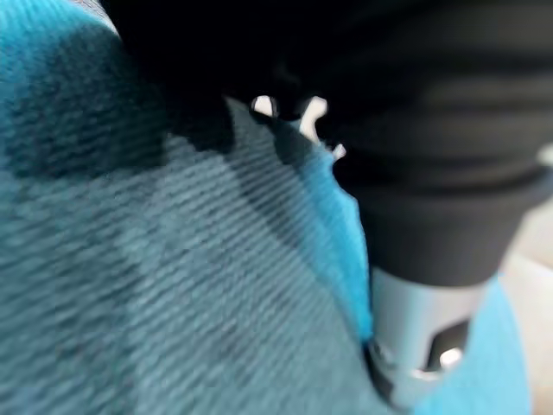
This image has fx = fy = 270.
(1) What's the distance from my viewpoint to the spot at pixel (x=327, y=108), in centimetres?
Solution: It's about 6 centimetres away.
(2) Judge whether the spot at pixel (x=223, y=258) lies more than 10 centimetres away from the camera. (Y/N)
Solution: N
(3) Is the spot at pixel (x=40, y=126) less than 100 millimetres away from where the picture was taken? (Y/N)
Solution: Y
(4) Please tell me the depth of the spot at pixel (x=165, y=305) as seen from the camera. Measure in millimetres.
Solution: Roughly 61 millimetres.
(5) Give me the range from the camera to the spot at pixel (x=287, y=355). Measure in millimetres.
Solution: It's 69 millimetres away.
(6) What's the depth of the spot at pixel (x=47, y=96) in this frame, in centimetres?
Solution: It's 7 centimetres away.
